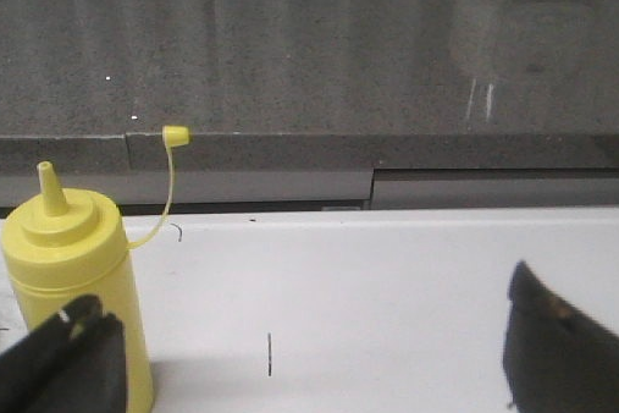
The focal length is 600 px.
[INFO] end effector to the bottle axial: 17 cm.
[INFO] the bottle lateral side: Left.
